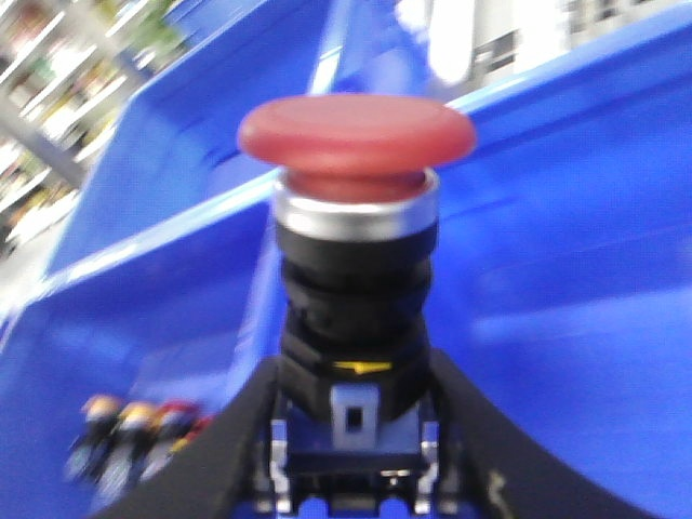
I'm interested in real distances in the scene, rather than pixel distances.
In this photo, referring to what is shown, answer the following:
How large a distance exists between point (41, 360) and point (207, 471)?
24.58 inches

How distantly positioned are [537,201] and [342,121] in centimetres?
29.4

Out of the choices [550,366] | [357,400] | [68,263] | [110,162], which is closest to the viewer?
[357,400]

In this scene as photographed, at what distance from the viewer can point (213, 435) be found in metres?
0.080

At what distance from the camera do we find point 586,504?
62mm

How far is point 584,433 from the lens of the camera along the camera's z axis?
327 mm

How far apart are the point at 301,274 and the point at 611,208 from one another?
0.311 m

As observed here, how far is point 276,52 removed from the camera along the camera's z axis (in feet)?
2.208

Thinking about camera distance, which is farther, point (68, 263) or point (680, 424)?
point (68, 263)

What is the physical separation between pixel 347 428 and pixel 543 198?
0.969 ft

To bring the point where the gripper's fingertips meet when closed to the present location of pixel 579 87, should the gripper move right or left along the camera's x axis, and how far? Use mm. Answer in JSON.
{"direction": "right", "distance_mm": 116}

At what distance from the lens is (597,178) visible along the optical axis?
32.3cm

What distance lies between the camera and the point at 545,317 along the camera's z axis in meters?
0.378

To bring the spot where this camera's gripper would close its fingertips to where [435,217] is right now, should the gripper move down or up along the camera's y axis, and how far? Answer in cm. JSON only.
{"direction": "up", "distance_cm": 3.7}

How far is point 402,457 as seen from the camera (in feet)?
0.250

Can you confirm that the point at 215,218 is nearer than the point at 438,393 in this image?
No

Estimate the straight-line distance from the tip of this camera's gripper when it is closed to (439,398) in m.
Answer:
0.028

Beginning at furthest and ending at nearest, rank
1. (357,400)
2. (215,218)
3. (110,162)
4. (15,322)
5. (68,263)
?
(110,162) → (68,263) → (15,322) → (215,218) → (357,400)

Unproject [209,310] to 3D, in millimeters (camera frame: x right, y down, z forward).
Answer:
(-140, 67, 560)

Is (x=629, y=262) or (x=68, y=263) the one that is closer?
(x=629, y=262)

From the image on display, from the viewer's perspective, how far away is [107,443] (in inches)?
22.48

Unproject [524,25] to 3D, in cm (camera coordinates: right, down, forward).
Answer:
(20.1, -24.4, 59.2)

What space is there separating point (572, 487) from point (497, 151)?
10.71 inches

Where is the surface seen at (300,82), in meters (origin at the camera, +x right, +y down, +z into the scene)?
(-0.056, -0.217, 0.704)

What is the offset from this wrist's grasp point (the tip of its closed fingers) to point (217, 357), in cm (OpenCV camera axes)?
(-14.2, 9.1, 48.0)

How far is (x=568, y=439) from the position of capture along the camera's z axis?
330mm

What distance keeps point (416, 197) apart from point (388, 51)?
19.53 inches
